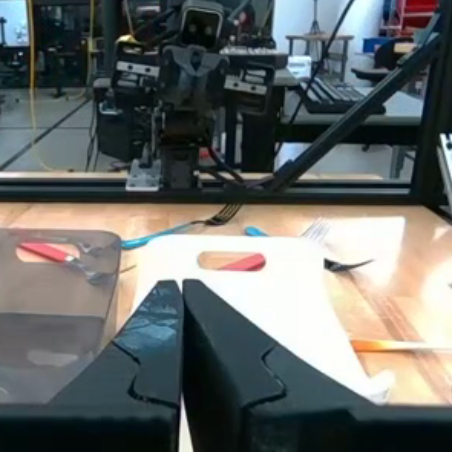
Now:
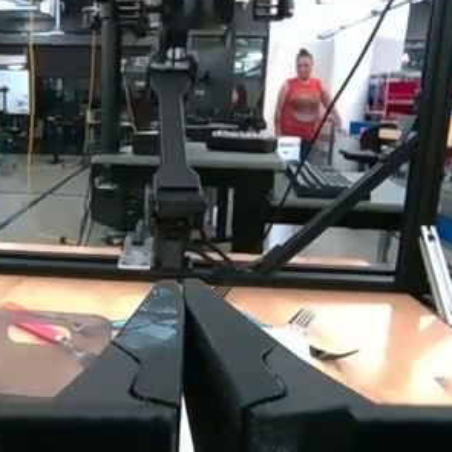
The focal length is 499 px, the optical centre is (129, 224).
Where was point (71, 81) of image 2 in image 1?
[70, 9]
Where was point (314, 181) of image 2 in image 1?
[326, 96]
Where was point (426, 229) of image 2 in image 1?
[445, 137]
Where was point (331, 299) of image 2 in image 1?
[344, 213]
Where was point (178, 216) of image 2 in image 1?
[186, 134]
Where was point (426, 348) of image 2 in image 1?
[441, 257]
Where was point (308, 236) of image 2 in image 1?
[319, 151]
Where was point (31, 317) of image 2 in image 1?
[40, 240]
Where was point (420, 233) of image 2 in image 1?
[438, 142]
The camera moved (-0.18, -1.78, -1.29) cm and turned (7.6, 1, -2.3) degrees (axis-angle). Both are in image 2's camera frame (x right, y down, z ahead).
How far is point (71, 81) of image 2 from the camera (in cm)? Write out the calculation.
In image 1: (70, 9)
Lens distortion: small
With the camera's turn undone = (70, 9) rotated by (-7.6, -1, 2.3) degrees = (71, 81)
Parallax in x = 71 - 71 = 0 px, too small to triangulate
Depth by eye: about 570.5 cm
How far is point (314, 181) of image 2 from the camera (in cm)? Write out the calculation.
In image 1: (326, 96)
Lens distortion: small
With the camera's turn undone = (326, 96) rotated by (-7.6, -1, 2.3) degrees = (315, 173)
Parallax in y = 173 - 181 = -8 px, too small to triangulate
Depth by eye: about 115.2 cm
